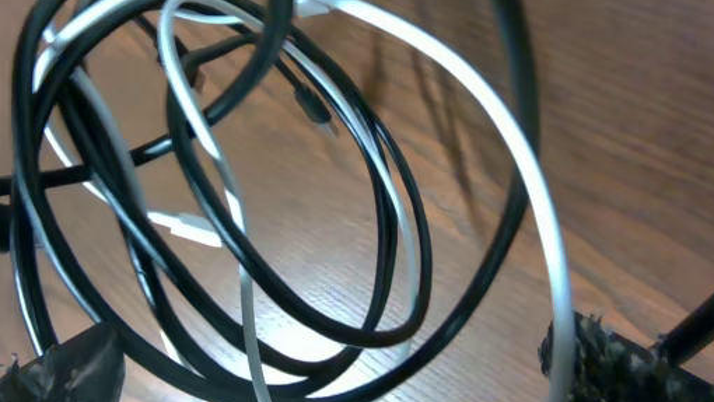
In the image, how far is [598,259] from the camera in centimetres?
24.1

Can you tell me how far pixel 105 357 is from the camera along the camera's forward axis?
3.59 inches

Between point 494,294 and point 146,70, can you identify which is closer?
point 494,294

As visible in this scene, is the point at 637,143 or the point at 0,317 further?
the point at 0,317

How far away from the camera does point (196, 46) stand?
0.33 m

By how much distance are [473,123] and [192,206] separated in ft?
0.63

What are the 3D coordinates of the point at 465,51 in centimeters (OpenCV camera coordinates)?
(6.4, -8.9, 27.5)

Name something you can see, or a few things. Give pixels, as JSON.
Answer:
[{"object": "black cable", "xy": [424, 252]}, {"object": "white cable", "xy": [535, 188]}]

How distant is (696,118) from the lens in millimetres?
239

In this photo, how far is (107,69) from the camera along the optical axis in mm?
348

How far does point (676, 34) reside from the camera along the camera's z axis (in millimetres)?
247

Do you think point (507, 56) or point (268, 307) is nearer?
point (507, 56)

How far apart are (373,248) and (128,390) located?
0.20 m

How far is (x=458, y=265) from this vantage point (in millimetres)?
258

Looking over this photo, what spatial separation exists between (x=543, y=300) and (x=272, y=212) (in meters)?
0.17

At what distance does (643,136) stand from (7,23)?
508 mm

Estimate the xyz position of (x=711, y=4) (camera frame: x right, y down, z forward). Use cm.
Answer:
(18.0, -10.0, 24.5)

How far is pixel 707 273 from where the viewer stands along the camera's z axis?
0.751 feet
